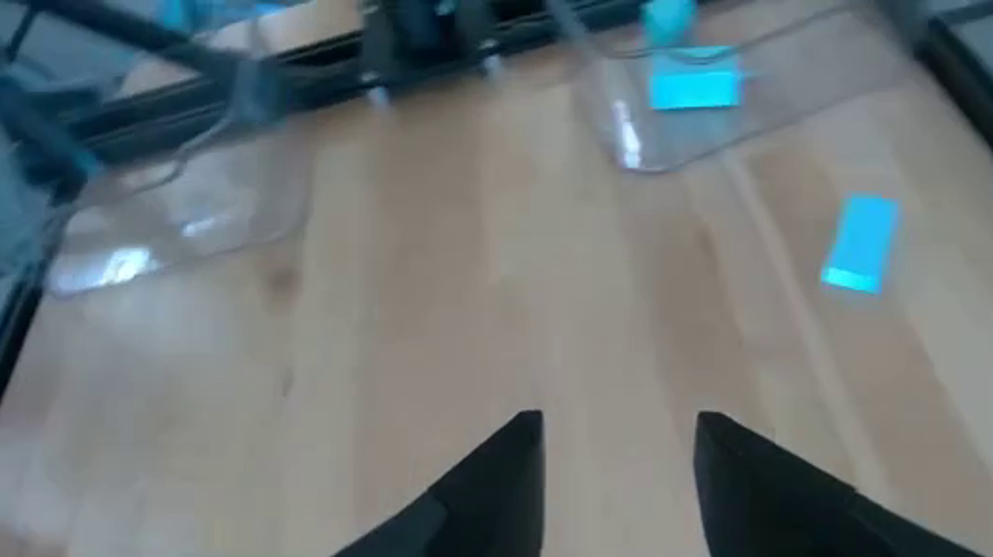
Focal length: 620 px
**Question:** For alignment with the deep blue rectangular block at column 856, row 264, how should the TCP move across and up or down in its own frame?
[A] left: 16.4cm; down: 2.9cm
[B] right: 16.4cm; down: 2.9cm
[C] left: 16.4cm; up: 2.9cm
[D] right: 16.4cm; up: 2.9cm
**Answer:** B

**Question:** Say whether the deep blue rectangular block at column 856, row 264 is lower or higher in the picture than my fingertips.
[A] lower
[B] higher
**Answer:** B

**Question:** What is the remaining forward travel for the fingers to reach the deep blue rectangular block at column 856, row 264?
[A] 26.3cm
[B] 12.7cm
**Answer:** A

